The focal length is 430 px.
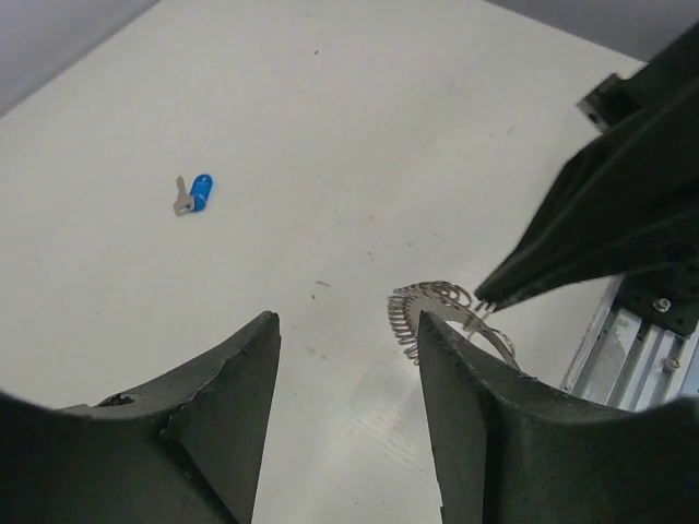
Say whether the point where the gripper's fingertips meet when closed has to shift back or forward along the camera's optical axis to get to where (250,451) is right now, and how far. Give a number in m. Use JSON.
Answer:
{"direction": "back", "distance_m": 0.047}

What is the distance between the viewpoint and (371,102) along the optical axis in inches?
20.67

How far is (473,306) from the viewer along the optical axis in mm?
205

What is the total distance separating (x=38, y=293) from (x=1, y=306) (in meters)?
0.036

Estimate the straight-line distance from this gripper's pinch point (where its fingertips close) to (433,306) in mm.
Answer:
81

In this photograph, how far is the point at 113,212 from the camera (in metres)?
0.464

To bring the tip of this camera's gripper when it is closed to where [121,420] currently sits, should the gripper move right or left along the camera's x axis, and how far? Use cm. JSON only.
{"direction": "left", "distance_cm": 2.5}

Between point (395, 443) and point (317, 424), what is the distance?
0.225ft

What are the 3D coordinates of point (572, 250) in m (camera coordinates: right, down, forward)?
(0.081, -0.006, 0.155)

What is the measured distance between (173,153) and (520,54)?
1.504 ft

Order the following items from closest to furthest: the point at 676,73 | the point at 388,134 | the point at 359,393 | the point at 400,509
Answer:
the point at 676,73, the point at 400,509, the point at 359,393, the point at 388,134

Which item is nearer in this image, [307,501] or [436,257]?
[307,501]

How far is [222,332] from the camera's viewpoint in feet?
1.324

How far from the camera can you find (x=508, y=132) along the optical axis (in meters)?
0.501

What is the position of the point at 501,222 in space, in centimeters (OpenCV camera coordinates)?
(16.0, -4.6, 44.9)

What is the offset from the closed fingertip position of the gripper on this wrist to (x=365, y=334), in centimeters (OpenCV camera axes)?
(1.4, 4.6, 25.1)

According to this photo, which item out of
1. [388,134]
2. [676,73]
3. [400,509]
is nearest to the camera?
[676,73]

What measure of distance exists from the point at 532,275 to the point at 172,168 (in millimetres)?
437

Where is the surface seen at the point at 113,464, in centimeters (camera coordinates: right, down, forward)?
(-2.8, 2.4, 5.1)

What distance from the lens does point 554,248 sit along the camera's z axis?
159 millimetres

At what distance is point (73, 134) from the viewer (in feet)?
1.685

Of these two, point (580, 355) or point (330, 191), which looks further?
point (330, 191)

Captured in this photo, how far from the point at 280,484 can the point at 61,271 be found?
1.008 feet

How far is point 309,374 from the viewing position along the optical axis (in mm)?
385

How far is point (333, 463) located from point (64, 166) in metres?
0.446

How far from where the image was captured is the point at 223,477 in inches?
3.21
